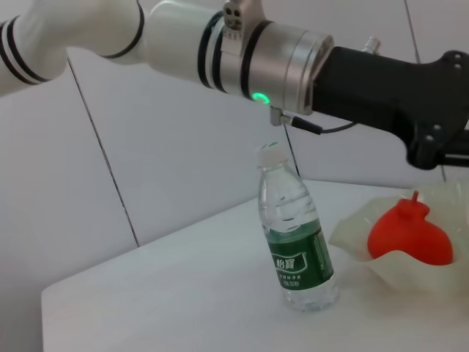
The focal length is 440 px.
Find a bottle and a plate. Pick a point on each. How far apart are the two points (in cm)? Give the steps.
Bottle: pixel (294, 231), depth ≈ 44.5 cm
Plate: pixel (352, 237), depth ≈ 51.3 cm
Offset in the image plane ≈ 7.6 cm
Depth offset = 51.3 − 44.5 = 6.8 cm
Straight-line distance = √(offset in the image plane² + depth offset²) = √(7.6² + 6.8²) = 10.2 cm
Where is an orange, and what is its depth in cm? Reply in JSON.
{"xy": [408, 235], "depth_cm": 46.6}
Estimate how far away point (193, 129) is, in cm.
94.3
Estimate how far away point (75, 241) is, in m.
0.87
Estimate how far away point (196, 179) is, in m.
0.96
